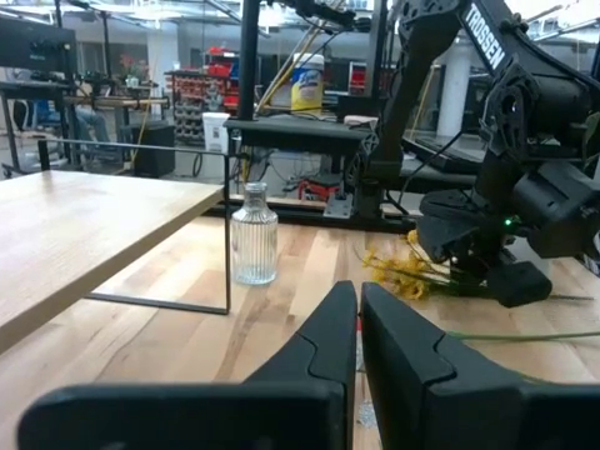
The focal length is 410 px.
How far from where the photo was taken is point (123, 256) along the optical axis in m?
0.263

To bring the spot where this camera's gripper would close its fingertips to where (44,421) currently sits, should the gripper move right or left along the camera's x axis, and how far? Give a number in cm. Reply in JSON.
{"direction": "left", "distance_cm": 3.9}

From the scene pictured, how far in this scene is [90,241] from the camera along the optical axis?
0.891 feet

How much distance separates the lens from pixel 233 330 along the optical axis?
0.454m

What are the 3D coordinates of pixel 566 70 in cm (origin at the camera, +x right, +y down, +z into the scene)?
(25.2, -14.6, 36.7)

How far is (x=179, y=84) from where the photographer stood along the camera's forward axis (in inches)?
157.37

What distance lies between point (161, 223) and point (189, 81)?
13.247ft

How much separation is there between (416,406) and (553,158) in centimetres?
37.7

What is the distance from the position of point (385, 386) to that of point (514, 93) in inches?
14.38

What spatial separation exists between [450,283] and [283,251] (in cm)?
27.0

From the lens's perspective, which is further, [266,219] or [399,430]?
[266,219]

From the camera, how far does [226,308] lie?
1.600 ft

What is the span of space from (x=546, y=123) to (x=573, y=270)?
1.362ft

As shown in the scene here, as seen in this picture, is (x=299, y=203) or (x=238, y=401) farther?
(x=299, y=203)

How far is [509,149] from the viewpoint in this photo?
373mm

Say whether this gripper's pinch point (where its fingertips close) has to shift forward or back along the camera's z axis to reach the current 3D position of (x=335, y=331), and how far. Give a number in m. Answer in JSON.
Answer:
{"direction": "back", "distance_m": 0.034}

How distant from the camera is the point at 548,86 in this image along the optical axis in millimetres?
346

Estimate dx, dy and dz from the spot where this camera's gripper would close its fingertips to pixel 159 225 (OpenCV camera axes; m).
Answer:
(-0.121, -0.020, 0.201)

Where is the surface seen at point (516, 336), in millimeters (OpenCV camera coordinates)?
(255, 132, 458)

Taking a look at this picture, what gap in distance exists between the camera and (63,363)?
0.394 metres

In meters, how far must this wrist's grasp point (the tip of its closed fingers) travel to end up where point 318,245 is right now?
0.596

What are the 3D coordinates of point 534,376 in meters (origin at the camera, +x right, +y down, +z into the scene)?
(0.239, 0.155, 0.396)

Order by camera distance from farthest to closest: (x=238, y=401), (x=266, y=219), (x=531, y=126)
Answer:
(x=266, y=219) → (x=531, y=126) → (x=238, y=401)

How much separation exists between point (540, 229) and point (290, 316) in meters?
0.283

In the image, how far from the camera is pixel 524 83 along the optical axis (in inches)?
13.85

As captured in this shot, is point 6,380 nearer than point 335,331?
No

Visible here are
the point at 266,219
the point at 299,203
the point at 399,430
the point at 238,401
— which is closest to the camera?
the point at 238,401
